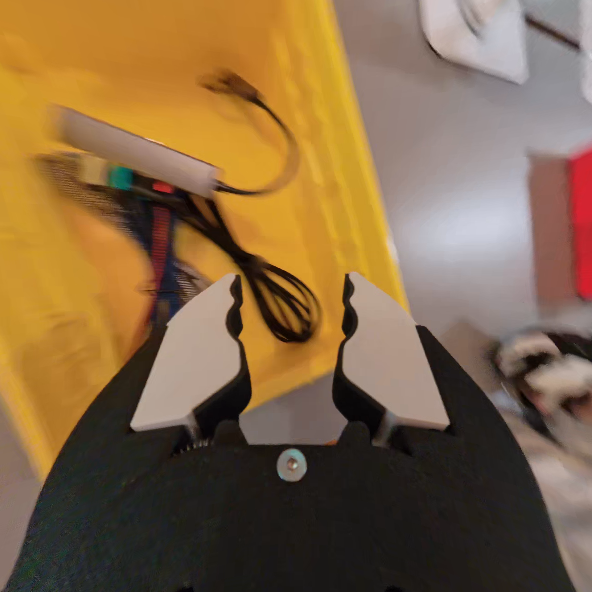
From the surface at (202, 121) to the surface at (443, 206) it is 31.4 cm.
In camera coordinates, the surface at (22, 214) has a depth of 13.6 cm.
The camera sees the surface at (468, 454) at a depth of 5.5 cm.
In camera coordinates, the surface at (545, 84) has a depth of 44.2 cm.
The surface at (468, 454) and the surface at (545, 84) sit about 69.5 cm from each other.
